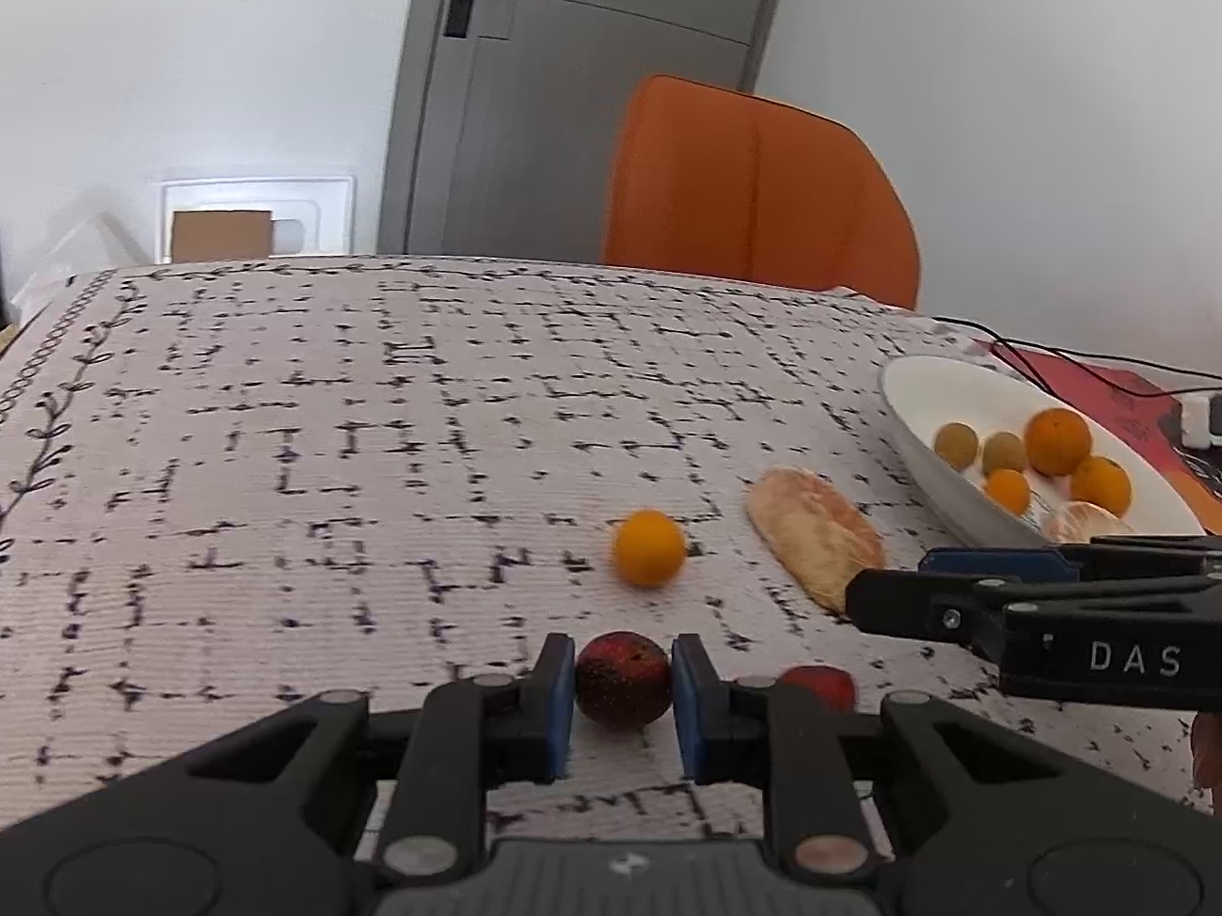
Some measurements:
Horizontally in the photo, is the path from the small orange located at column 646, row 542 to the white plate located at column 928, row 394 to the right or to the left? right
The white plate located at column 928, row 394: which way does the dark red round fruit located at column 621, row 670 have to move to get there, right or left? right
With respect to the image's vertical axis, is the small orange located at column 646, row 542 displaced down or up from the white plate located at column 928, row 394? down
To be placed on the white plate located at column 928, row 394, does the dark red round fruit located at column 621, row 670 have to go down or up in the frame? up
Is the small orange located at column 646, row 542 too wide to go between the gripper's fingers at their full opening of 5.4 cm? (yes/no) no
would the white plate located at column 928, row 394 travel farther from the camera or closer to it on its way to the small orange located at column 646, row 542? closer
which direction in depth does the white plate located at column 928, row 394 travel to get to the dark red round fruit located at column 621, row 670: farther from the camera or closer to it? closer
